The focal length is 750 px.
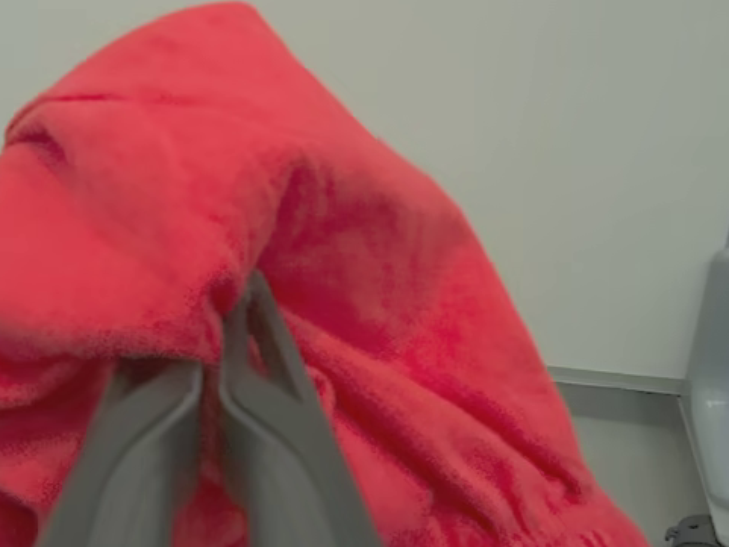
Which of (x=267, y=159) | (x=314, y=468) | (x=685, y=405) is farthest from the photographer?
(x=685, y=405)

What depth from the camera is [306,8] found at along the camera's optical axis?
712mm

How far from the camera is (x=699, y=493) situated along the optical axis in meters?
0.83

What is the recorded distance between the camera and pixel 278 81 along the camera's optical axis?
0.402ft

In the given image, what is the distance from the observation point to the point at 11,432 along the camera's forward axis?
96 millimetres

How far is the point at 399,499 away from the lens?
4.55 inches

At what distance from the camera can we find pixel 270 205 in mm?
108

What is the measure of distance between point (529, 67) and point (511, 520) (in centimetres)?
65.0

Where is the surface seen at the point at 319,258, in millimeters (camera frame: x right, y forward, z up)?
(-7, 122, 2)

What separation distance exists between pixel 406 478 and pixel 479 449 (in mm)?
13

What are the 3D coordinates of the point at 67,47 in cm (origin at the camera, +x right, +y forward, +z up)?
(-32.0, 75.5, 24.8)

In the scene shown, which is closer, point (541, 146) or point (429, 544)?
point (429, 544)

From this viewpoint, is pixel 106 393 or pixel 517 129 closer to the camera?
pixel 106 393

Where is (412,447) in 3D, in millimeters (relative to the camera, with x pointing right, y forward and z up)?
(7, 118, -26)

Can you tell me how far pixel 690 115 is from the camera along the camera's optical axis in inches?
28.61

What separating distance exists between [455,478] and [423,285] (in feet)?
0.10

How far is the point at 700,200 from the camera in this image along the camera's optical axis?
76.7 centimetres

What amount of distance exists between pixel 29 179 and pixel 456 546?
0.281ft

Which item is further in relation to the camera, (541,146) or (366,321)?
(541,146)

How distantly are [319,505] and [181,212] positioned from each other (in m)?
0.04

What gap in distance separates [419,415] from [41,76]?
2.579 feet

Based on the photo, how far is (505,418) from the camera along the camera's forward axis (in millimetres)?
130

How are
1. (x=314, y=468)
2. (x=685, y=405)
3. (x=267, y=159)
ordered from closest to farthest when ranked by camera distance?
(x=314, y=468) < (x=267, y=159) < (x=685, y=405)
